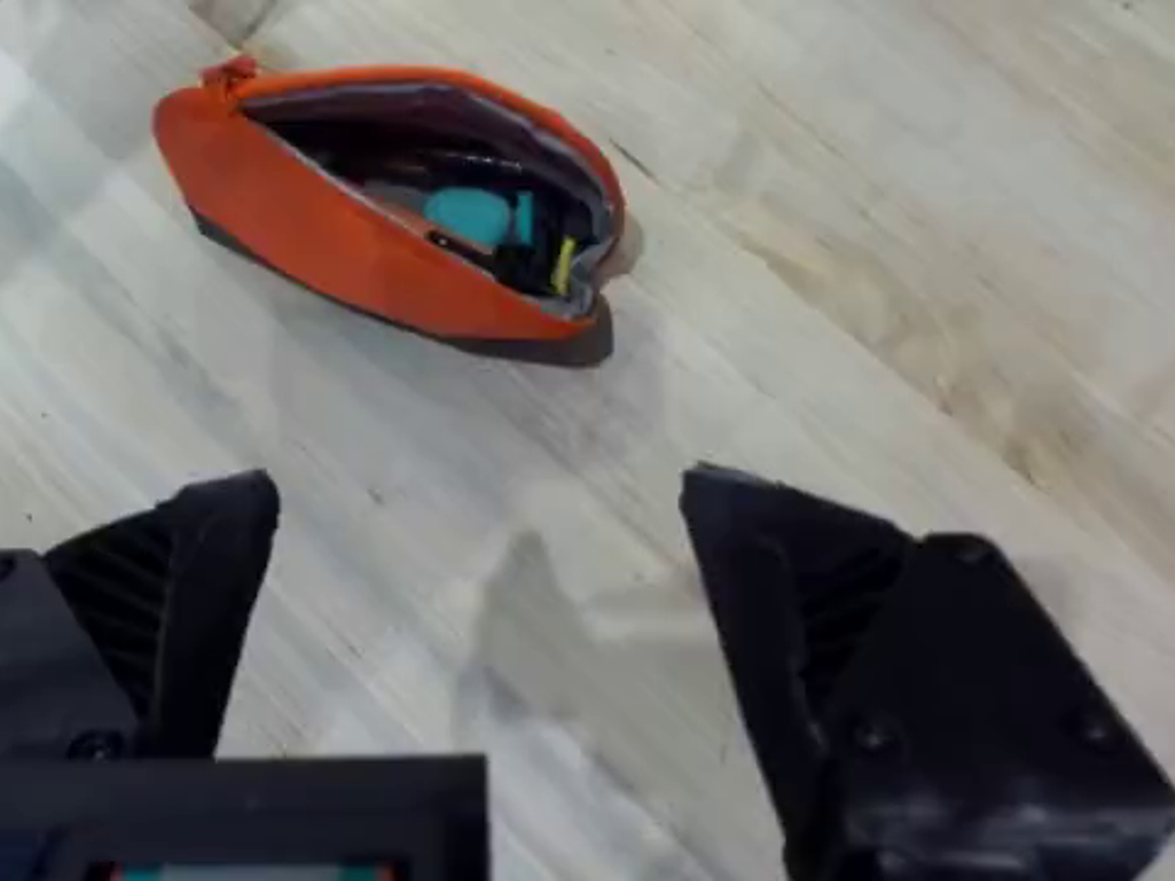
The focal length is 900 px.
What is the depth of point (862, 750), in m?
0.107
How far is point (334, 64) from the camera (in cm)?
47.9
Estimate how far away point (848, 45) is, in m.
0.427
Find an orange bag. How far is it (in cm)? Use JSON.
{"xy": [329, 228], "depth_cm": 38.5}
